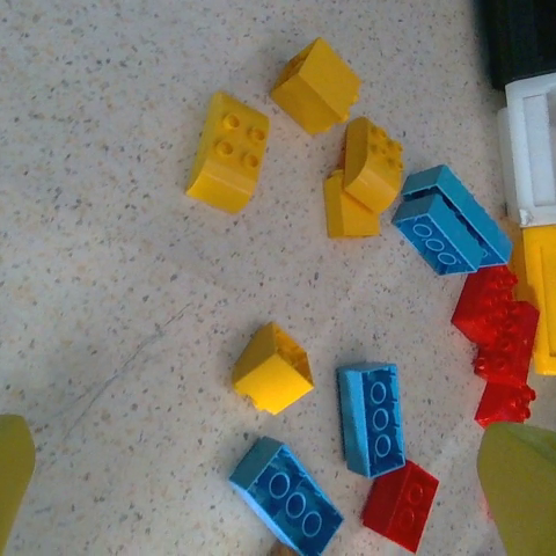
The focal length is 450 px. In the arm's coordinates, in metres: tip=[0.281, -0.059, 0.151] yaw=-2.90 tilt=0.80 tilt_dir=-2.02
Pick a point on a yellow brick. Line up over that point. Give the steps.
Yellow brick: at (272, 375)
Where the gripper would land: (93, 378)
Gap right in the image ≈ 0.084 m
Gap up in the image ≈ 0.000 m
Image right, in the arm's axes = (cos(yaw), sin(yaw)) = (cos(-2.90), sin(-2.90)) = (-0.971, -0.239)
Image up, in the arm's axes = (-sin(yaw), cos(yaw)) = (0.239, -0.971)
Move = gap right · image right + gap up · image up = 0.084 · (-0.971, -0.239) + 0.000 · (0.239, -0.971) = (-0.082, -0.020) m
Goal = tip + move = (0.281, -0.059) + (-0.082, -0.020) = (0.199, -0.079) m
Length of the move = √((-0.082)² + (-0.020)²) = 0.084 m
Already lined up (within 0.02 m)? 0.084 ≥ 0.02, so no
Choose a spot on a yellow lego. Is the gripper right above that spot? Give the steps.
Yellow lego: at (231, 151)
Where the gripper would land: (93, 378)
Gap right in the image ≈ 0.060 m
Gap up in the image ≈ 0.116 m
Image right, in the arm's axes = (cos(yaw), sin(yaw)) = (cos(-2.90), sin(-2.90)) = (-0.971, -0.239)
Image up, in the arm's axes = (-sin(yaw), cos(yaw)) = (0.239, -0.971)
Move = gap right · image right + gap up · image up = 0.060 · (-0.971, -0.239) + 0.116 · (0.239, -0.971) = (-0.031, -0.127) m
Goal = tip + move = (0.281, -0.059) + (-0.031, -0.127) = (0.250, -0.186) m
Length of the move = √((-0.031)² + (-0.127)²) = 0.131 m
Lined up (within 0.02 m)? 0.131 ≥ 0.02, so no
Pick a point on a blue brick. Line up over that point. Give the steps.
Blue brick: at (269, 477)
Where the gripper would land: (93, 378)
Gap right in the image ≈ 0.085 m
Gap up in the image ≈ -0.052 m
Image right, in the arm's axes = (cos(yaw), sin(yaw)) = (cos(-2.90), sin(-2.90)) = (-0.971, -0.239)
Image up, in the arm's axes = (-sin(yaw), cos(yaw)) = (0.239, -0.971)
Move = gap right · image right + gap up · image up = 0.085 · (-0.971, -0.239) + (-0.052) · (0.239, -0.971) = (-0.095, 0.030) m
Goal = tip + move = (0.281, -0.059) + (-0.095, 0.030) = (0.186, -0.029) m
Length of the move = √((-0.095)² + 0.030²) = 0.100 m
Already lined up (within 0.02 m)? 0.100 ≥ 0.02, so no
